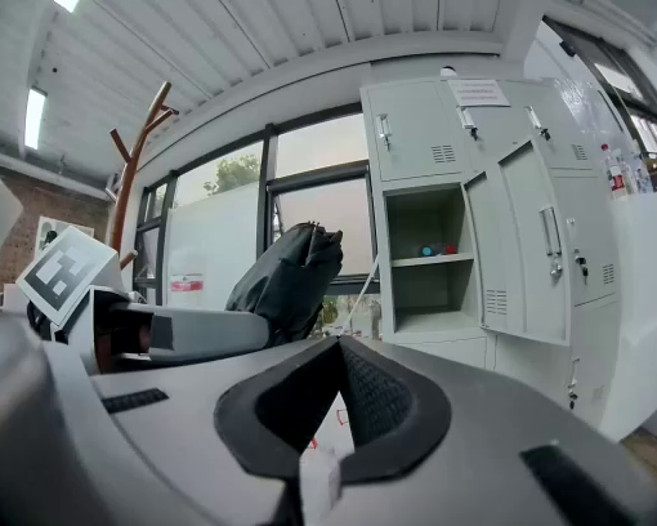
Along the viewing direction, how far away is pixel 447,130? No need to be exact.
about 48 cm

the depth at pixel 245,249? No need to be exact.
about 162 cm

Check: pixel 496,366 nearer than 20 cm to camera? Write 1 for yes and 0 for no.
0

Along the viewing direction, how far away is the umbrella located at 290,280? No need to be exact.
about 16 cm

